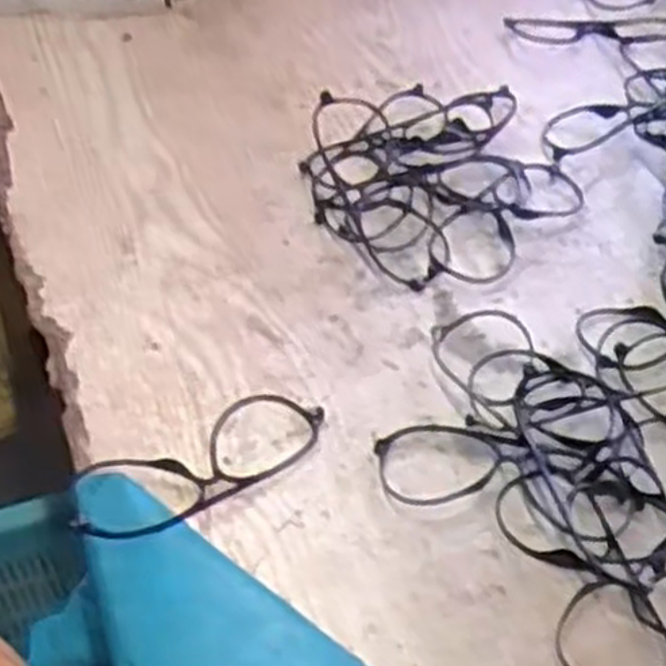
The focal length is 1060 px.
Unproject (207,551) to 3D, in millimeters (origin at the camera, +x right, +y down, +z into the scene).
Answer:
(-63, 110, 539)

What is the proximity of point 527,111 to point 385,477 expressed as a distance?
376 millimetres

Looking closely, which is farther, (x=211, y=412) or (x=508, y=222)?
(x=508, y=222)

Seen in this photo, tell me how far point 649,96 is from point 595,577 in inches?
18.03

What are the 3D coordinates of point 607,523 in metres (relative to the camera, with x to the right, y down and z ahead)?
(0.149, 0.104, 0.566)

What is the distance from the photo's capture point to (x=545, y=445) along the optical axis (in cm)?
59.8

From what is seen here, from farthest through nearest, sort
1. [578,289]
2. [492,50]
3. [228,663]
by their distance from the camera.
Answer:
1. [492,50]
2. [578,289]
3. [228,663]

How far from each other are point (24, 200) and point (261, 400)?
0.762ft

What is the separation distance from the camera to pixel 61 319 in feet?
2.205

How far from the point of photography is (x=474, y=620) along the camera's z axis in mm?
526

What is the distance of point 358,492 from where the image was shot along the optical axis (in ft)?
1.921

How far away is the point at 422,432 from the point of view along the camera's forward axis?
0.610m

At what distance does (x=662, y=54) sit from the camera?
89.5 cm

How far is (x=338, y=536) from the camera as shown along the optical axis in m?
0.566

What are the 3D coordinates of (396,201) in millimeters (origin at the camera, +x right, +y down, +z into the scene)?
(45, -91, 743)

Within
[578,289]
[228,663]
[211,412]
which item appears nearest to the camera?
[228,663]

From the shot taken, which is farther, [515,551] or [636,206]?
[636,206]

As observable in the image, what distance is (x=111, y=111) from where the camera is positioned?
0.830m

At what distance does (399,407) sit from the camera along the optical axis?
0.623 m

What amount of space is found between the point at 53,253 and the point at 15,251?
25mm

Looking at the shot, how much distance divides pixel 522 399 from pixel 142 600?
24.0cm

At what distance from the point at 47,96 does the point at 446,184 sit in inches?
12.24
